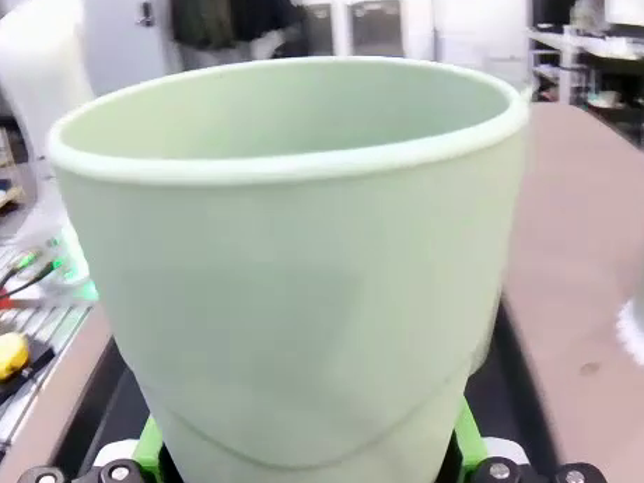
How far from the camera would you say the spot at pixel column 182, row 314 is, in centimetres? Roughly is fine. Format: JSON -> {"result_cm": 7}
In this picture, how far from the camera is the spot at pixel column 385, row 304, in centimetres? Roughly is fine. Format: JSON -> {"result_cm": 7}
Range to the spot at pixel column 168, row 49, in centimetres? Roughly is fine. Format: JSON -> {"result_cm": 361}
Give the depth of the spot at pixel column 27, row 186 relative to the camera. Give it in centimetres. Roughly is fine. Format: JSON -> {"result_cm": 332}
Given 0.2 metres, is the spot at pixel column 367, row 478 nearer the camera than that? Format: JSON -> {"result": true}
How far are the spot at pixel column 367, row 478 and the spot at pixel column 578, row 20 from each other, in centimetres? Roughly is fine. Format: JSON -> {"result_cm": 340}
